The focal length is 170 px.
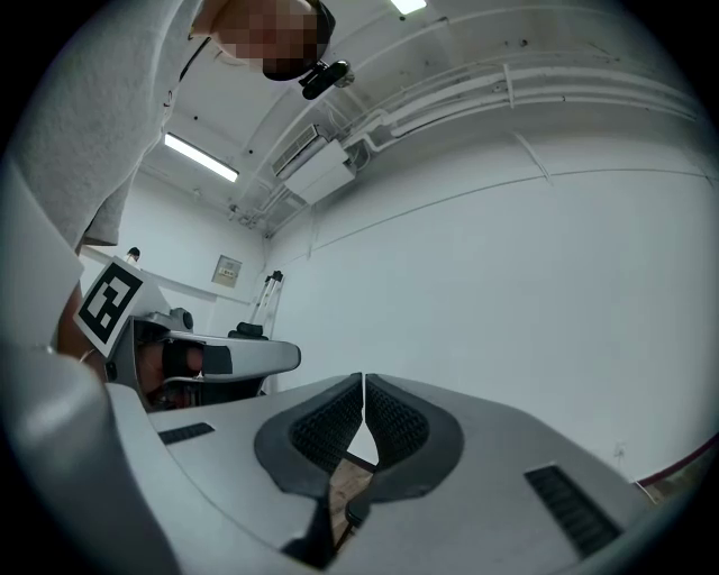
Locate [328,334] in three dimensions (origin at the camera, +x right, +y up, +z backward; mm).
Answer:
(-305, -430, -1516)

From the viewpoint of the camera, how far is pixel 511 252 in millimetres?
788

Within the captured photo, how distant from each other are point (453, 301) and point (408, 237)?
61.6 cm

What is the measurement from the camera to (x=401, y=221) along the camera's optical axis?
1371 millimetres

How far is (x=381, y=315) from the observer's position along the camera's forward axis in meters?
1.231

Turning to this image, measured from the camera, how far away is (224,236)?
271.3 centimetres

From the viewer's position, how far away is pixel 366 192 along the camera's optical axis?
182.2cm

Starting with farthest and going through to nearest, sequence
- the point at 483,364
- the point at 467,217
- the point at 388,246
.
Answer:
the point at 388,246 → the point at 467,217 → the point at 483,364

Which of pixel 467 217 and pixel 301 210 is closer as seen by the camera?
pixel 467 217

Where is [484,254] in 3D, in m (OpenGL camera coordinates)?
(0.747, 0.201, -0.892)

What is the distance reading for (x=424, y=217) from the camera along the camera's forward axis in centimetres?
124.2

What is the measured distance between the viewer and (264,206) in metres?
2.567

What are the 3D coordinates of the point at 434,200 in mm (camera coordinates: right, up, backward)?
(585, 703, -1223)

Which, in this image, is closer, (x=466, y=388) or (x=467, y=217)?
(x=466, y=388)

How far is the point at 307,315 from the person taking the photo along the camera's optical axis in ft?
5.924

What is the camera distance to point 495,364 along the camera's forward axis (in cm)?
69.4

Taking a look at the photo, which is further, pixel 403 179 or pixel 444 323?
pixel 403 179

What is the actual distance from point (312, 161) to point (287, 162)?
327 millimetres

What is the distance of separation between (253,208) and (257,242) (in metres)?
0.838

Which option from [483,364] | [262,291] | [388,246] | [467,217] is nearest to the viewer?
[483,364]

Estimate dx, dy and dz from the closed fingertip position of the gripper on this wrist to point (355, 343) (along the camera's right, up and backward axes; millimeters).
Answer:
(-41, -385, -1189)

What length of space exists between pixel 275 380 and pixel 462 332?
7.030 feet

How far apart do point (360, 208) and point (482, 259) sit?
4.529 feet

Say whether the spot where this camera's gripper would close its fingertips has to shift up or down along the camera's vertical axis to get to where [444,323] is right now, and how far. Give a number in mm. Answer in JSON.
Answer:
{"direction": "down", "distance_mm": 164}

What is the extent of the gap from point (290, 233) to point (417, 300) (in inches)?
103.67

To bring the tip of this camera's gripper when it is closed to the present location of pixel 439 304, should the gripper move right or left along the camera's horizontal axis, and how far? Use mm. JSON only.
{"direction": "right", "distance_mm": 487}

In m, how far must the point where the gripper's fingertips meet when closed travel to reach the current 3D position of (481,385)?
0.984
